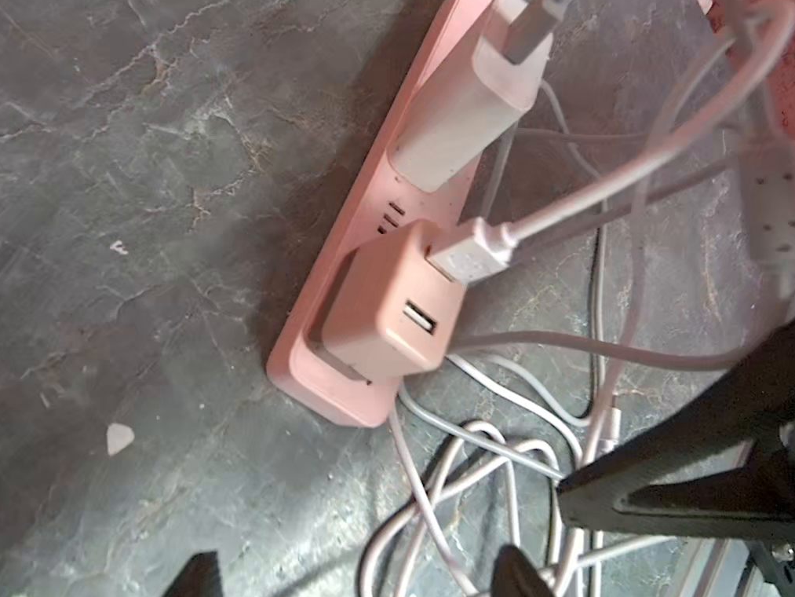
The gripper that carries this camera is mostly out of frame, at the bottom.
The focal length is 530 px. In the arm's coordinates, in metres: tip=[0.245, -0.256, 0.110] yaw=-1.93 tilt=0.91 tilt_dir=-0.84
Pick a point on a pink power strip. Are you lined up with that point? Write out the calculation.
Pink power strip: pixel (384, 201)
Going straight down, the gripper lands at: (203, 519)
Gap right in the image: about 0.056 m
Gap up in the image: about 0.110 m
Image right, in the arm's axes = (cos(yaw), sin(yaw)) = (cos(-1.93), sin(-1.93)) = (-0.352, -0.936)
Image up, in the arm's axes = (-sin(yaw), cos(yaw)) = (0.936, -0.352)
Move = gap right * image right + gap up * image up = 0.056 * (-0.352, -0.936) + 0.110 * (0.936, -0.352) = (0.083, -0.091) m
Goal = tip + move = (0.245, -0.256) + (0.083, -0.091) = (0.328, -0.347) m
Distance to move = sqrt(0.083^2 + (-0.091)^2) = 0.123 m
Lined up (within 0.02 m)? 0.123 >= 0.02, so no
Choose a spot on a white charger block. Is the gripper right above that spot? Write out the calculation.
White charger block: pixel (479, 93)
Going straight down, the gripper lands at: (203, 519)
Gap right in the image: about 0.056 m
Gap up in the image: about 0.124 m
Image right, in the arm's axes = (cos(yaw), sin(yaw)) = (cos(-1.93), sin(-1.93)) = (-0.352, -0.936)
Image up, in the arm's axes = (-sin(yaw), cos(yaw)) = (0.936, -0.352)
Move = gap right * image right + gap up * image up = 0.056 * (-0.352, -0.936) + 0.124 * (0.936, -0.352) = (0.096, -0.096) m
Goal = tip + move = (0.245, -0.256) + (0.096, -0.096) = (0.341, -0.352) m
Distance to move = sqrt(0.096^2 + (-0.096)^2) = 0.136 m
Lined up (within 0.02 m)? 0.136 >= 0.02, so no
